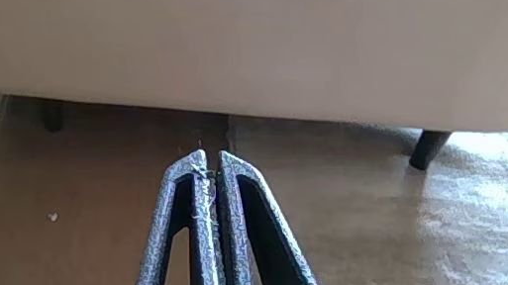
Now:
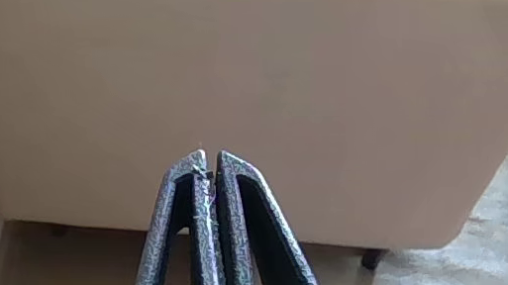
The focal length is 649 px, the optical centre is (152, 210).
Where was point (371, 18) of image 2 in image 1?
out of view
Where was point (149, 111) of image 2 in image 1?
out of view
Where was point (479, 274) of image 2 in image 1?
out of view
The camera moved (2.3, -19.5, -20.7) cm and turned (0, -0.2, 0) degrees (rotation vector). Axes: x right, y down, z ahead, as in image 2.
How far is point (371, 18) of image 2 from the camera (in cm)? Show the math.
Same point in image 1: out of view, so can't triangulate
Depth by eye ≈ 84.0 cm
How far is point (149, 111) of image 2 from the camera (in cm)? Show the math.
Same point in image 1: out of view, so can't triangulate
Depth by eye ≈ 97.2 cm
